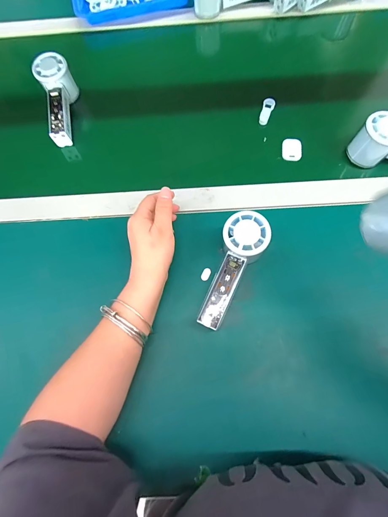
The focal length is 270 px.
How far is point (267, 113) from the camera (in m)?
0.466
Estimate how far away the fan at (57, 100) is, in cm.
48.3
